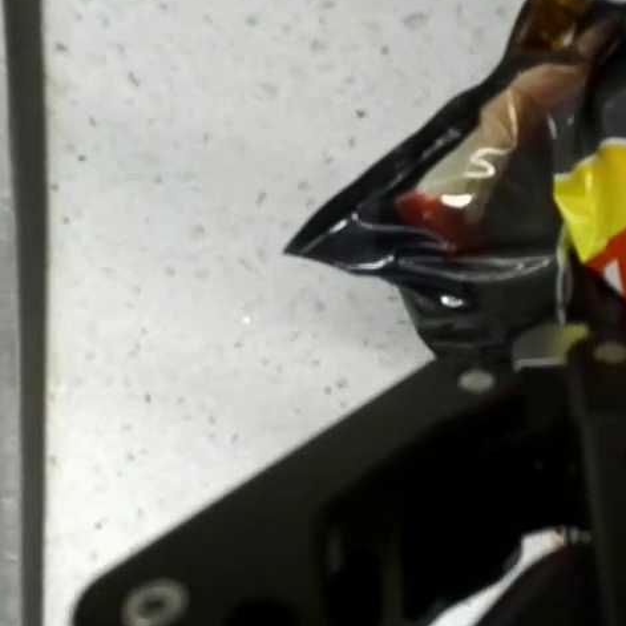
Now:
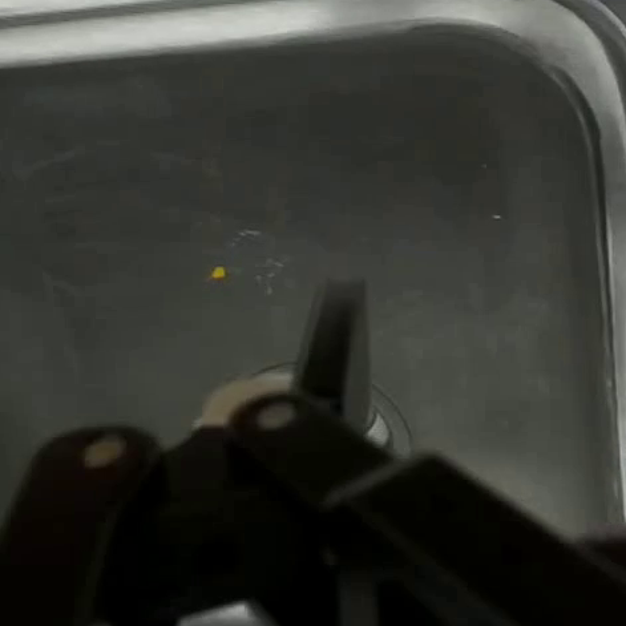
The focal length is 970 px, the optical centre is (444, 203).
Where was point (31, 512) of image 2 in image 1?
on the gripper
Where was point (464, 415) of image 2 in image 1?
out of view
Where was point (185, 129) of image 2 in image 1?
out of view
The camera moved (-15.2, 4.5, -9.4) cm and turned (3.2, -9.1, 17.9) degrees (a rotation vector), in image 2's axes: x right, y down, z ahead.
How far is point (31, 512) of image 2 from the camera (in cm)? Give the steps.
Match in image 1: it moves with the camera, so can't triangulate
Depth by eye ≈ 9.7 cm
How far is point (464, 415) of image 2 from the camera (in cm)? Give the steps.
Match in image 1: out of view, so can't triangulate
Depth by eye ≈ 55.2 cm
